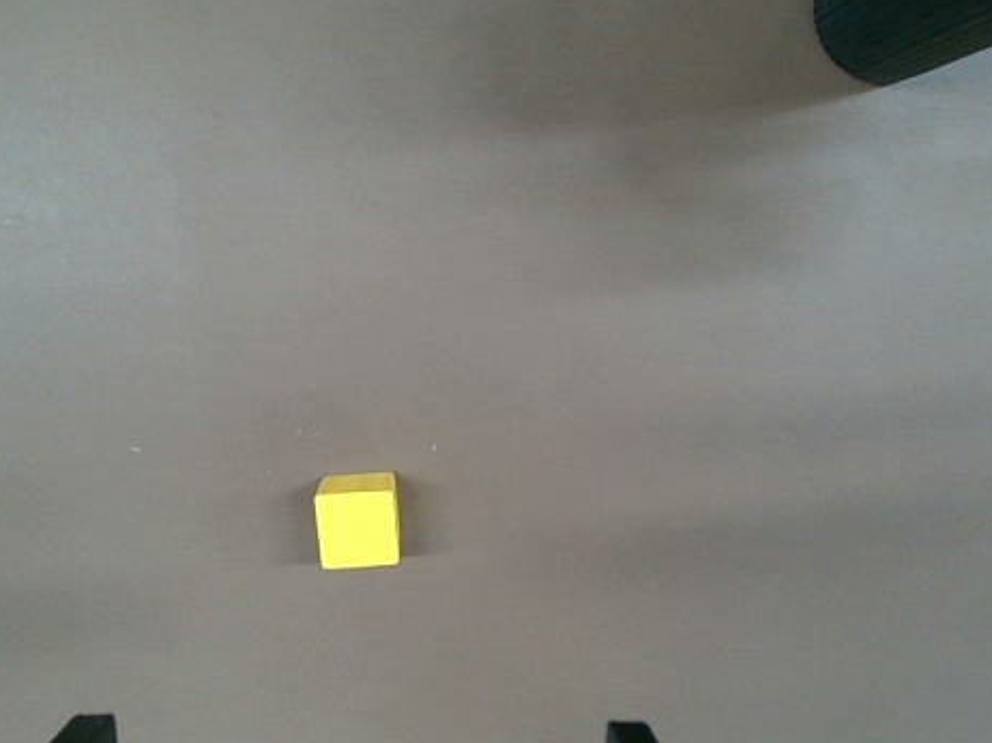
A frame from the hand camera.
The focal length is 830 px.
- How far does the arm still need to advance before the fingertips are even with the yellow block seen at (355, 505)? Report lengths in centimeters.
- roughly 34.9 cm
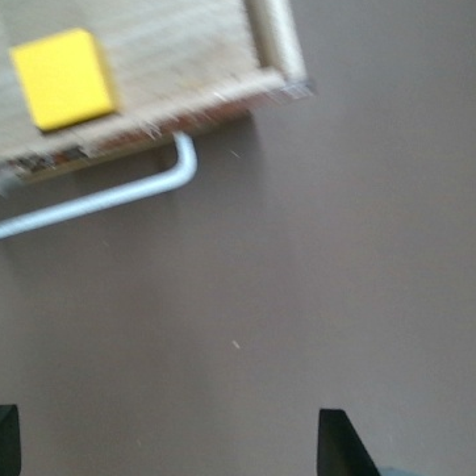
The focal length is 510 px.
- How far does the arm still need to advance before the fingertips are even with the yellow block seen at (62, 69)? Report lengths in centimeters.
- roughly 18.8 cm
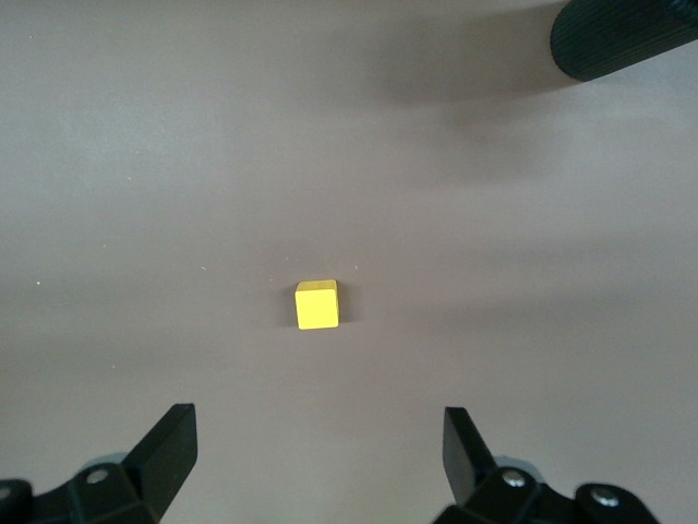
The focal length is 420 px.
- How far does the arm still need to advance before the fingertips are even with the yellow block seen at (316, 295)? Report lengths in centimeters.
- roughly 34.7 cm
